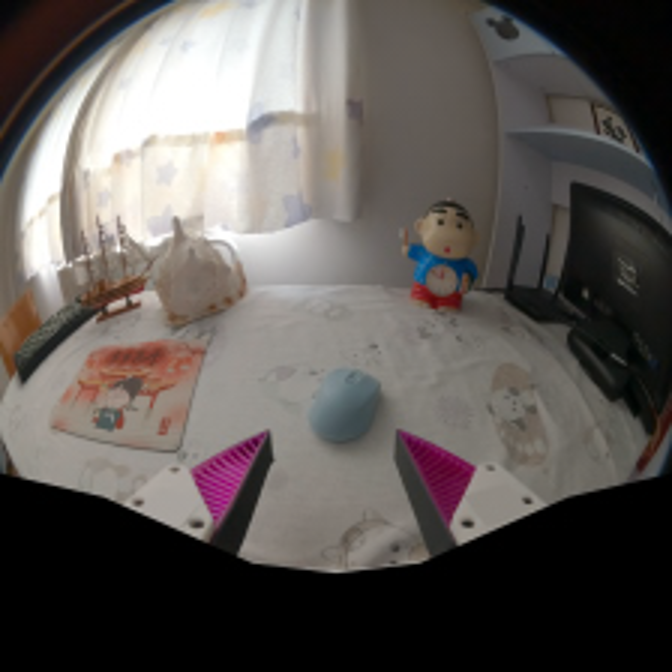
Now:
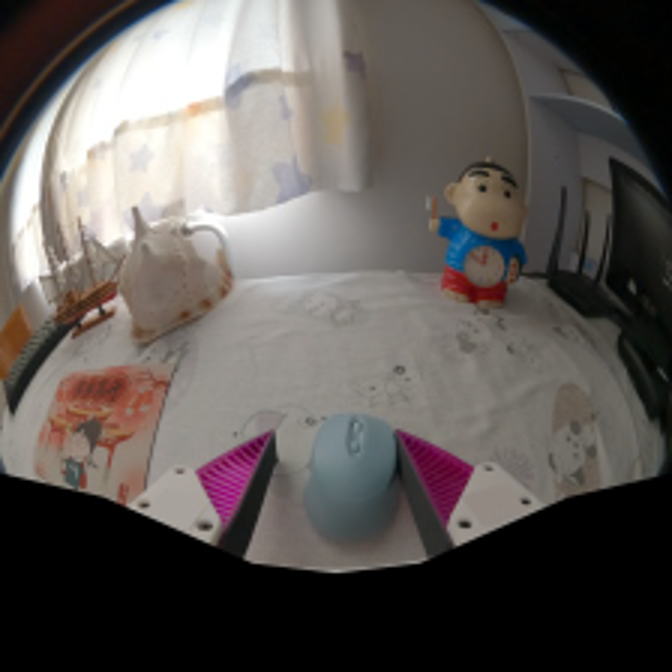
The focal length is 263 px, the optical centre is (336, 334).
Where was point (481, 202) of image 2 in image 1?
[439, 232]
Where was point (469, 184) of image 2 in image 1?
[432, 219]
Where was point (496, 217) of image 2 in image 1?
[449, 243]
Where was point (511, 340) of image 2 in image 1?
[460, 333]
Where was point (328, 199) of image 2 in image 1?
[325, 226]
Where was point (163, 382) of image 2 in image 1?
[199, 351]
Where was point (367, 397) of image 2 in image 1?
[351, 360]
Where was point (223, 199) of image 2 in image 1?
[239, 220]
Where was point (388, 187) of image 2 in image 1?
[374, 218]
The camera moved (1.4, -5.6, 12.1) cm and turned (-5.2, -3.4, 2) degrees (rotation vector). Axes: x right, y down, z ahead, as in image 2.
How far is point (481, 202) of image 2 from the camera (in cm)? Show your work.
In image 1: (439, 232)
Lens distortion: too large to triangulate
Estimated depth ~ 26.6 cm
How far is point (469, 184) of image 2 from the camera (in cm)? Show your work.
In image 1: (432, 219)
Lens distortion: too large to triangulate
Estimated depth ~ 27.3 cm
